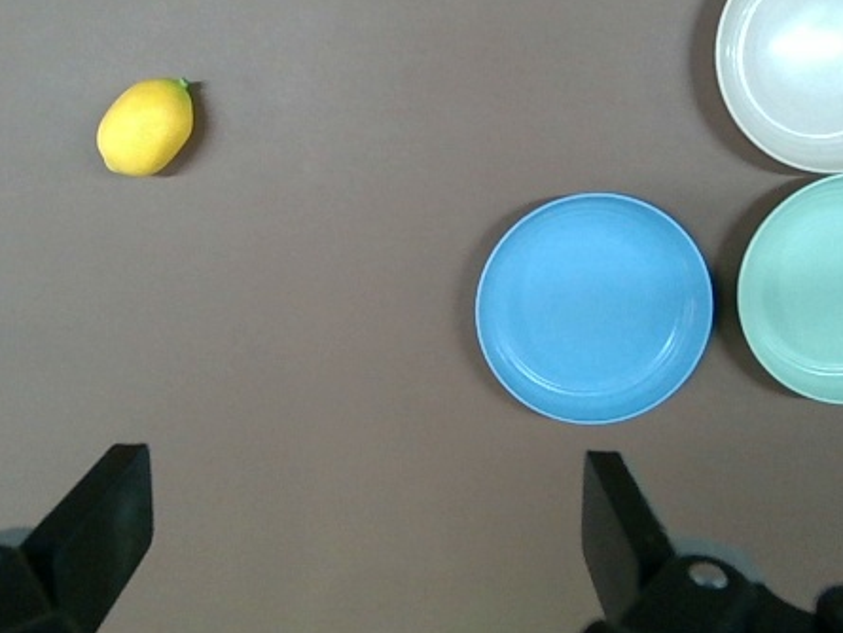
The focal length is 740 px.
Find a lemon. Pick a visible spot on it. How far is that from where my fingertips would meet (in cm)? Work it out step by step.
Where the fingertips would meet: pixel (369, 486), depth ≈ 16.4 cm
Lemon: pixel (146, 126), depth ≈ 57.2 cm
Forward = object depth - fingertip depth = 57.2 - 16.4 = 40.8 cm
Right of the fingertips ≈ -19.9 cm
Down from the fingertips ≈ -12.7 cm
Total distance = sqrt(forward^2 + right^2 + down^2) = sqrt(40.8^2 + (-19.9)^2 + (-12.7)^2) = 47.1 cm
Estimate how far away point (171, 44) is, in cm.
61.6
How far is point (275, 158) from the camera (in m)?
0.625
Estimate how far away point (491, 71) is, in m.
0.613
